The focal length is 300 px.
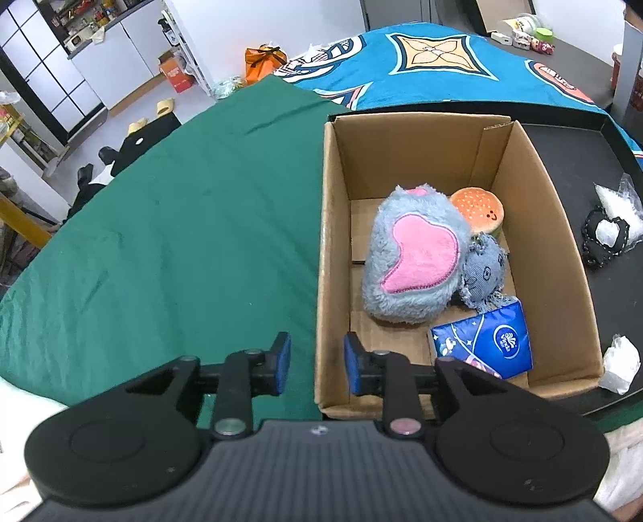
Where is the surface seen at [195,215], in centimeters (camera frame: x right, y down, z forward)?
(-15.4, -6.6, 35.0)

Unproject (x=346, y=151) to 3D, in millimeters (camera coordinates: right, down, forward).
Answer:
(22, -92, 224)

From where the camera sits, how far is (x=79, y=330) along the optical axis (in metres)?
0.32

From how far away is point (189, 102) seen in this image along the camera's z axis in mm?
1451

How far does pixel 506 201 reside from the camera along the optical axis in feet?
0.69

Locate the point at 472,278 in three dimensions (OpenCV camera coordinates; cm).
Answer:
(10.4, 0.7, 18.1)

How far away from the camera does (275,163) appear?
1.165ft

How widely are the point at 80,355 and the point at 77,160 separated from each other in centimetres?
241.9

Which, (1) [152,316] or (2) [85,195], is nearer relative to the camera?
(1) [152,316]

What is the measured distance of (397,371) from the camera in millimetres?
87

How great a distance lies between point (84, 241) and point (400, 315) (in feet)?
1.68

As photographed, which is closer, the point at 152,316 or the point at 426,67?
the point at 152,316

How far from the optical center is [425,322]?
0.670 ft

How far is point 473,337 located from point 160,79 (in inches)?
104.35

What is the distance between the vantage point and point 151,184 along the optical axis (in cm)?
41.0

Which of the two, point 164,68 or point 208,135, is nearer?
point 208,135

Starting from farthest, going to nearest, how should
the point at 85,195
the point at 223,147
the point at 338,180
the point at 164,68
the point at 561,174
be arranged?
the point at 164,68, the point at 85,195, the point at 223,147, the point at 561,174, the point at 338,180

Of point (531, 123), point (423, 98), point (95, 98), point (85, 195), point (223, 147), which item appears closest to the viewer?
point (531, 123)

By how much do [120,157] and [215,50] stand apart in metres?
0.67

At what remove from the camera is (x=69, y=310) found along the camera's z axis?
345 mm

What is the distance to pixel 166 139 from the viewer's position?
18.01 inches

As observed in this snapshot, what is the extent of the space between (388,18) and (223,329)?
5.247 ft

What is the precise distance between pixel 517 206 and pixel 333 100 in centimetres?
31.4
